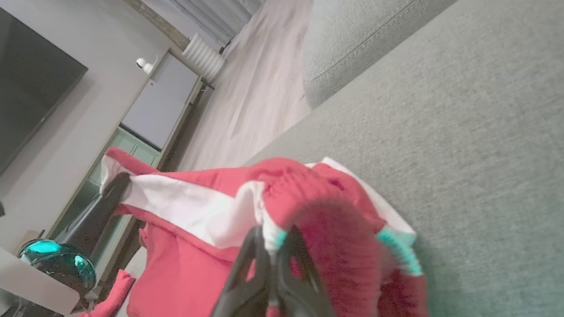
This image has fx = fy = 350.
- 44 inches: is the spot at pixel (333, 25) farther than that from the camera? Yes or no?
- no
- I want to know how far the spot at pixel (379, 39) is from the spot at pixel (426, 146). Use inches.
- 12 inches
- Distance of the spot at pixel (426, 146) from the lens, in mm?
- 173 millimetres
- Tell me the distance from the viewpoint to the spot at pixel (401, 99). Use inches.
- 9 inches
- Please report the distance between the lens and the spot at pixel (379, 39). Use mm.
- 438 millimetres
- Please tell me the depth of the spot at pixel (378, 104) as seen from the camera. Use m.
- 0.24 metres
